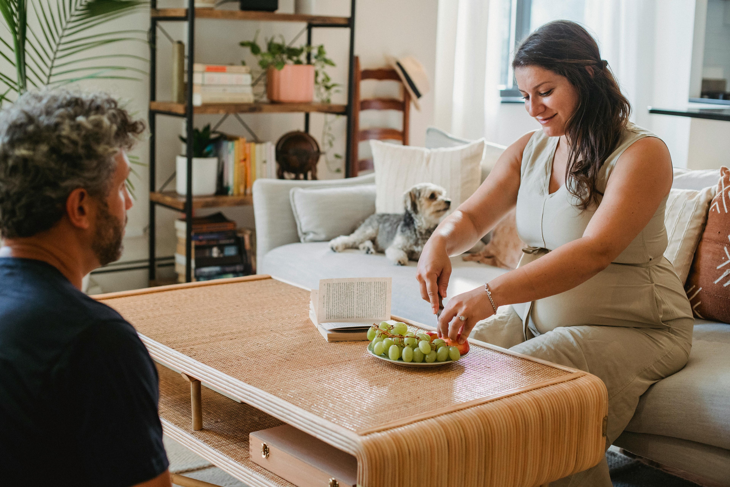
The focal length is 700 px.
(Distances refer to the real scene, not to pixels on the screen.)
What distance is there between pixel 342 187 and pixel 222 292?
1235mm

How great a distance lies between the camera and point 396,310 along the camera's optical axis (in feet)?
7.87

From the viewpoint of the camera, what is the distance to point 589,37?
1661mm

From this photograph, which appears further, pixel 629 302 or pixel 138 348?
pixel 629 302

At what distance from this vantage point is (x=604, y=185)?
1656mm

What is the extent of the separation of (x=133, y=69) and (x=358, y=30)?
155cm

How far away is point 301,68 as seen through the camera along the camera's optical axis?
3.71m

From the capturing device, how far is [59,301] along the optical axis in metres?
0.78

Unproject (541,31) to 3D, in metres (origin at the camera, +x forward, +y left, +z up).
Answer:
(1.67, -0.42, 0.50)

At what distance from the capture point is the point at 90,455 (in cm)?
77

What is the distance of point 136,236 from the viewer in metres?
3.78

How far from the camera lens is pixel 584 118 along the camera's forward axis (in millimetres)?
1664

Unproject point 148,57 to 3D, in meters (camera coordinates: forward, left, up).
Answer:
(3.70, 1.14, 0.98)

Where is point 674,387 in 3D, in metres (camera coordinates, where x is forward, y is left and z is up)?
(1.61, -0.70, -0.33)

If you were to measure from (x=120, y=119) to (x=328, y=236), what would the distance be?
2189mm

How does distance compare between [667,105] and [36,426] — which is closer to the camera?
[36,426]

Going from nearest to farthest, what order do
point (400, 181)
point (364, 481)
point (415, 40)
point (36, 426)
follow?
point (36, 426) → point (364, 481) → point (400, 181) → point (415, 40)

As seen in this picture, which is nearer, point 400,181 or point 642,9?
point 400,181

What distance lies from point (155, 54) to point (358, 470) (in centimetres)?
308

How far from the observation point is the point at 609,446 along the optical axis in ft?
5.40

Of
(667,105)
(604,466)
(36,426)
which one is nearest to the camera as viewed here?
(36,426)

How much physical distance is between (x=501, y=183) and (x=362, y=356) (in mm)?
705

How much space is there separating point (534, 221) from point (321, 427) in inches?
35.0
